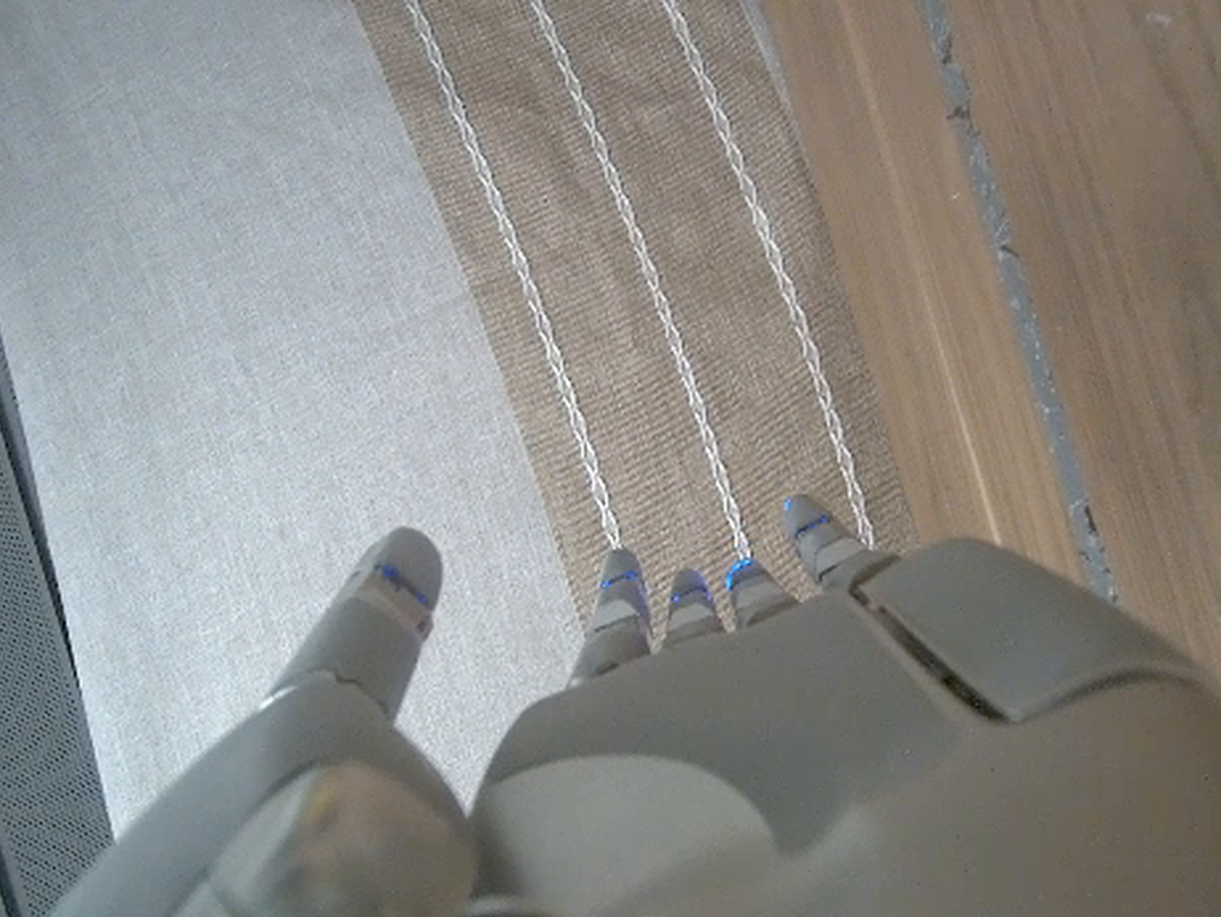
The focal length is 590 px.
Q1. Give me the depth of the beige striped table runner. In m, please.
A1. 0.53 m.

